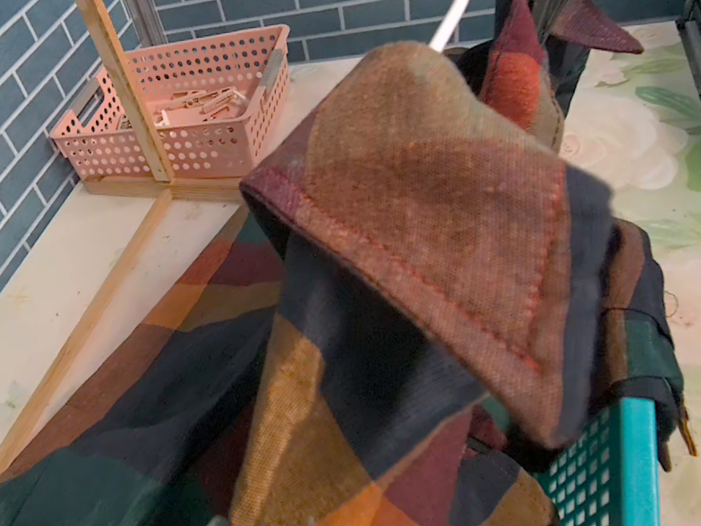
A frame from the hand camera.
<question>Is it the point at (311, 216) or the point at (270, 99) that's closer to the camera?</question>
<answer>The point at (311, 216)</answer>
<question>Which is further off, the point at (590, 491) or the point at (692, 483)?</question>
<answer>The point at (692, 483)</answer>
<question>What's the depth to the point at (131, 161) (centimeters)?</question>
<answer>63.7 centimeters</answer>
